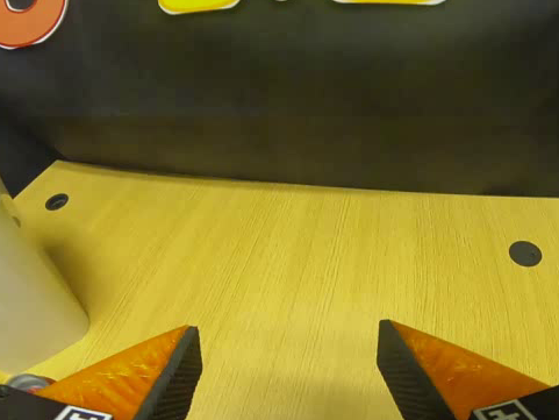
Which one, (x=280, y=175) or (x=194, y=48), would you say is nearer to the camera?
(x=194, y=48)

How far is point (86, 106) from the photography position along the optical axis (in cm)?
54.7

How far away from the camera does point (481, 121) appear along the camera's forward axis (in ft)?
1.428

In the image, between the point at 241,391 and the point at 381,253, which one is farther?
the point at 381,253

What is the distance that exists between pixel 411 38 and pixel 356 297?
14.35 inches

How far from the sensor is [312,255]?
1.708ft

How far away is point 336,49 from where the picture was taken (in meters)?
0.400

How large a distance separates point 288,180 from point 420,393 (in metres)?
0.530

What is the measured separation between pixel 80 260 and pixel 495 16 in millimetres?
695

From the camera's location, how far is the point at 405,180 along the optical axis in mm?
561

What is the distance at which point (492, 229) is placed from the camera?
1.665ft

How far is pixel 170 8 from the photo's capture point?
396 mm

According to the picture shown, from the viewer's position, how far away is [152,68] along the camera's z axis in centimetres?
46.9

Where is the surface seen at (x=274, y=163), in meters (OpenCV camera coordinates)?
(-0.007, -0.082, 0.582)

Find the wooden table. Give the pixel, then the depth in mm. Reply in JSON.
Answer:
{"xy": [299, 258], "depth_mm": 517}

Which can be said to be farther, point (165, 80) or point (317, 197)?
point (317, 197)

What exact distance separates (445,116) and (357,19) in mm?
187

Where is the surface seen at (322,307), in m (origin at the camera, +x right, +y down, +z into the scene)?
(0.053, 0.141, 0.454)
